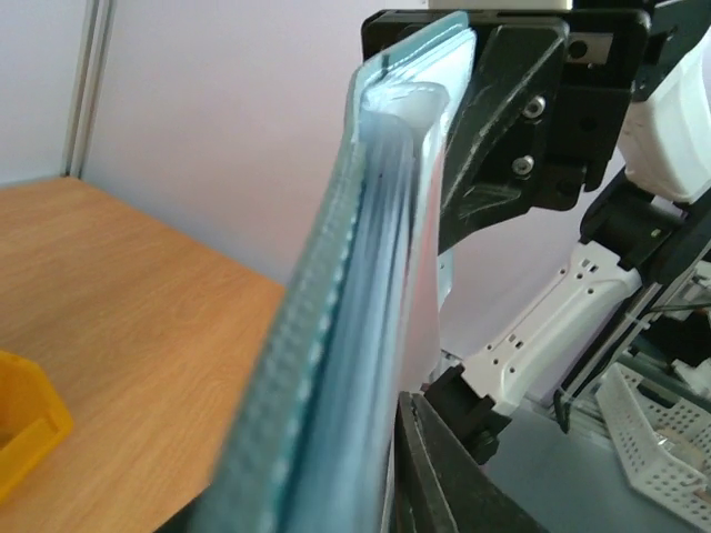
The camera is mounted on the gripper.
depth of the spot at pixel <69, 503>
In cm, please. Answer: 34.8 cm
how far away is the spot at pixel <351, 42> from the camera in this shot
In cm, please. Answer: 66.4 cm
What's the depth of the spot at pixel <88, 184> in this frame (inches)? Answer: 31.5 in
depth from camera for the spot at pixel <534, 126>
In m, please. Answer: 0.143 m
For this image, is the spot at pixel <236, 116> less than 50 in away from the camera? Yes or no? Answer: yes
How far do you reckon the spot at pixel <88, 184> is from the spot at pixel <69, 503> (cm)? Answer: 62.3 cm
